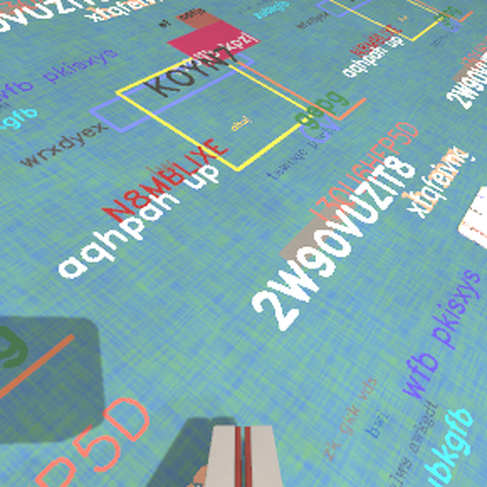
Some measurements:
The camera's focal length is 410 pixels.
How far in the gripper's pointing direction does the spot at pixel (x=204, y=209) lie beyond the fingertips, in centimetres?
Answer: about 10.7 cm
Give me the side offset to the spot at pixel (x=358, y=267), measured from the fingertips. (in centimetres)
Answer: right 5.8 cm
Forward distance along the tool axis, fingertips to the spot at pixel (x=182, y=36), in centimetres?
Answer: about 24.7 cm
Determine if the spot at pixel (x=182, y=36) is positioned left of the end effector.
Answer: yes
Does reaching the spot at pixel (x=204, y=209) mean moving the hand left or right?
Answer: left
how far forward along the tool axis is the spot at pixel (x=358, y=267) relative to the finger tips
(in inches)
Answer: about 3.6 in
